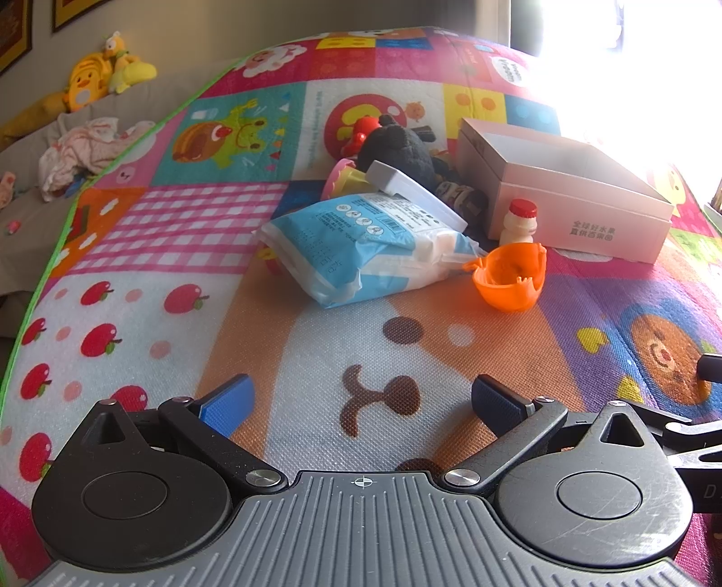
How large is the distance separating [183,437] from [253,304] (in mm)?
121

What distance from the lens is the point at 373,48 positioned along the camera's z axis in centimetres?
42.1

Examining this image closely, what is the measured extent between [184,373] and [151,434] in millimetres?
75

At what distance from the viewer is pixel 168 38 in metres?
0.874

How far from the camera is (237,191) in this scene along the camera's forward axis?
0.326 m

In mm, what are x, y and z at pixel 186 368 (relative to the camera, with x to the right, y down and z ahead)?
(-90, 36, 153)

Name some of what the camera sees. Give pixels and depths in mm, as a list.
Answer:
- blue-white wipes pack (361, 244): 173 mm
- open pink box (563, 194): 220 mm
- white flat case (410, 192): 212 mm
- orange pumpkin-shaped bowl (509, 278): 190 mm
- red cap (524, 207): 220 mm
- black plush toy (399, 151): 265 mm

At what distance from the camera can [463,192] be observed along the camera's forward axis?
10.51 inches

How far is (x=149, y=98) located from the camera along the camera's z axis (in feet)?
2.780

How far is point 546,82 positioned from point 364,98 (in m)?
0.303

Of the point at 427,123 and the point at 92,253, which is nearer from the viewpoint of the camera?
the point at 92,253

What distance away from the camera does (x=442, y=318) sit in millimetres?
188

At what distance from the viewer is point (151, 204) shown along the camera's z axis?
1.027 feet

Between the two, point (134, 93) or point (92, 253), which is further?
point (134, 93)

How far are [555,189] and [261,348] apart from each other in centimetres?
23.3

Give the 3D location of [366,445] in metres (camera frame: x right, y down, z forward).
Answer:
(0.001, 0.060, 0.130)

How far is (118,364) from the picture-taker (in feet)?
0.491

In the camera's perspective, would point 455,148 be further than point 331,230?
Yes
